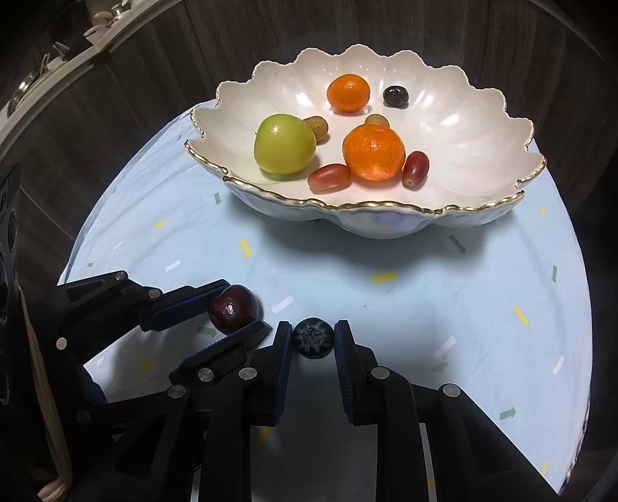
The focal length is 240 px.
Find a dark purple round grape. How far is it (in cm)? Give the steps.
Position in the image: (312, 335)
Endpoints: (298, 323), (328, 352)
Apparent size = √((328 − 298)² + (352 − 323)²) = 42 px
Real size ≈ 2.1 cm
Distance = focal length × real size ÷ apparent size = 240 × 2.1 ÷ 42 = 12.0 cm
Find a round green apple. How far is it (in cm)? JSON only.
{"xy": [284, 147], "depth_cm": 14.5}
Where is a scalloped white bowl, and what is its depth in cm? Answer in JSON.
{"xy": [481, 163], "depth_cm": 14.7}
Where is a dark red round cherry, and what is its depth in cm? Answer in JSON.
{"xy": [235, 307], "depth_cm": 12.0}
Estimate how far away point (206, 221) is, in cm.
17.7
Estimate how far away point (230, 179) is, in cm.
9.2
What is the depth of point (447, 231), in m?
0.143
